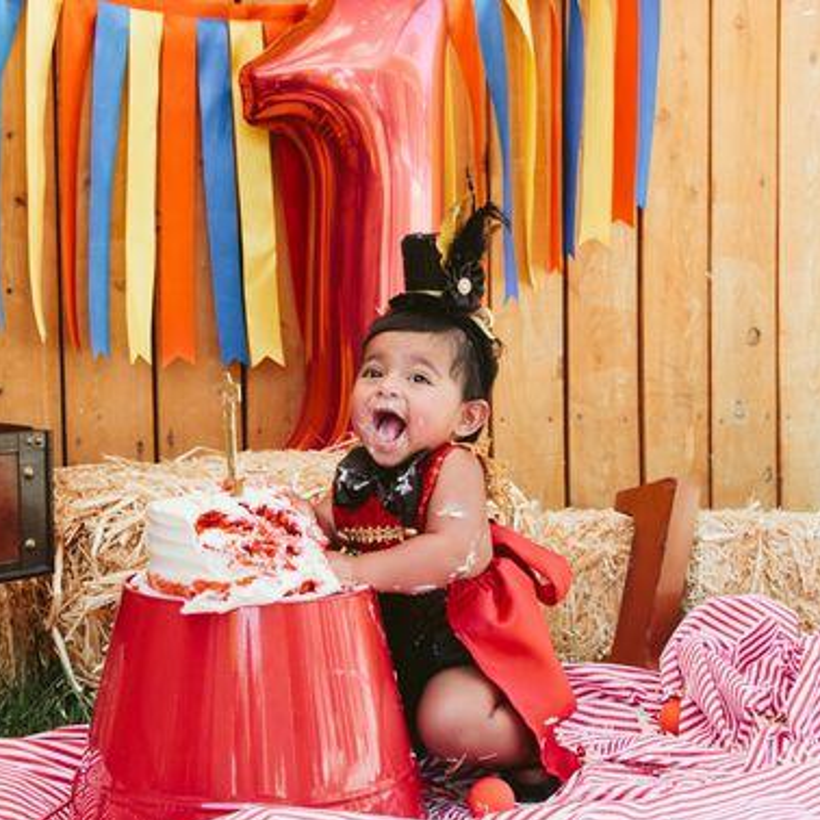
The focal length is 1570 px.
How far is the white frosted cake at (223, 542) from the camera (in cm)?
168.3
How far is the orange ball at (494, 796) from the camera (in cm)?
185.4
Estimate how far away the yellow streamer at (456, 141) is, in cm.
296.9
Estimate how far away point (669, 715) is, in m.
2.184
